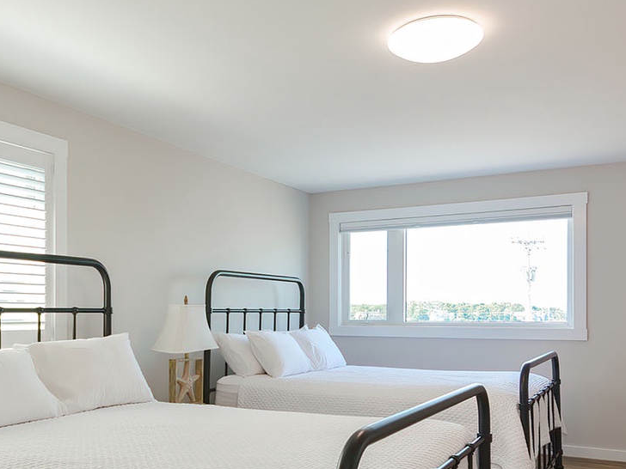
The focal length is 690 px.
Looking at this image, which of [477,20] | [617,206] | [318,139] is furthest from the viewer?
[617,206]

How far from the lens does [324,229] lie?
6471 mm

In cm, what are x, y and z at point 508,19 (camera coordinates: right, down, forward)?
(73, -81, 285)

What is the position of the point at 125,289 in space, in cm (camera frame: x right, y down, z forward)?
(-114, 33, 405)

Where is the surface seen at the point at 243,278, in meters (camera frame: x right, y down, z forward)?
(-0.56, 0.36, 5.38)

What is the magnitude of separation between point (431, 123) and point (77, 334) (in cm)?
240

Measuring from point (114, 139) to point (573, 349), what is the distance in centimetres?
378

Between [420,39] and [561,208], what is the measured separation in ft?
10.5

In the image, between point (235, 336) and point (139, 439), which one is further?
point (235, 336)

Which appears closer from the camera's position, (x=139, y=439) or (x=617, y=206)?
(x=139, y=439)

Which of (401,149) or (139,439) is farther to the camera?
(401,149)

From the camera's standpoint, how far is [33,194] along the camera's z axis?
137 inches

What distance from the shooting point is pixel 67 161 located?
3.72 m

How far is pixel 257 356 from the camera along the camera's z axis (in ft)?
14.8

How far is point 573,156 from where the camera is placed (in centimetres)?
528

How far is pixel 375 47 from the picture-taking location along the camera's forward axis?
3098mm

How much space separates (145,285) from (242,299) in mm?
1210

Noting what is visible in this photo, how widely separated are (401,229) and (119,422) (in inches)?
155

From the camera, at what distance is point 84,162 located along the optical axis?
12.6 feet

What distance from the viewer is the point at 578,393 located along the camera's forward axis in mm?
5448

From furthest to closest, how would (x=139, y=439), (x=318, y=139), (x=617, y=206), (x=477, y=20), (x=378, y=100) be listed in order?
(x=617, y=206), (x=318, y=139), (x=378, y=100), (x=477, y=20), (x=139, y=439)

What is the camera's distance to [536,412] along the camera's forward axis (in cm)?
412

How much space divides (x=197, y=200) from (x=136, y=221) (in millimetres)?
720
